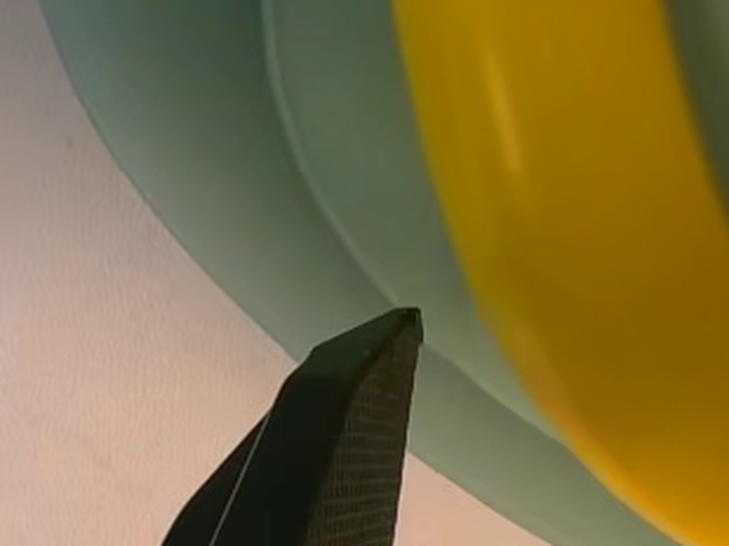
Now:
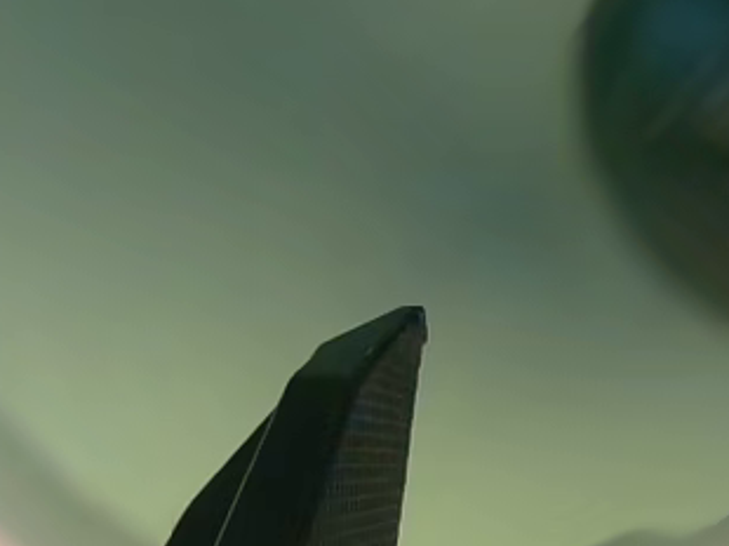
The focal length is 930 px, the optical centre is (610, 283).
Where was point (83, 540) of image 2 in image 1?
[500, 495]
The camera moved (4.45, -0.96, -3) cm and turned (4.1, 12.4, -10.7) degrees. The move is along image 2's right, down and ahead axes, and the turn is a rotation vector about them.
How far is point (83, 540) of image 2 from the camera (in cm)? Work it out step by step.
Match in image 1: (500, 495)
Lens distortion: too large to triangulate
Depth by eye ~ 18.9 cm
